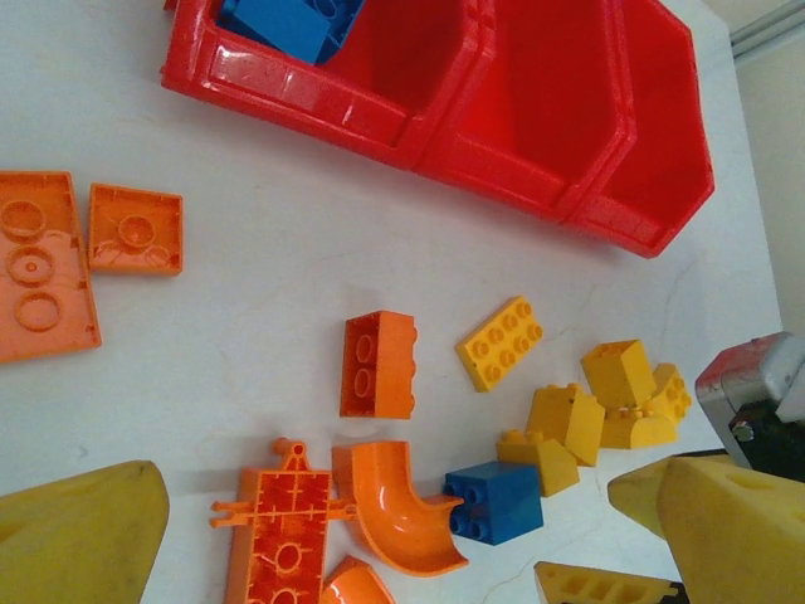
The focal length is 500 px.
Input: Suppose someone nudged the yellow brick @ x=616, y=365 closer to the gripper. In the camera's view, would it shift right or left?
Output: left
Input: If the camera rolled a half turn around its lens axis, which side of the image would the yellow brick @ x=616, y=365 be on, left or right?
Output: left
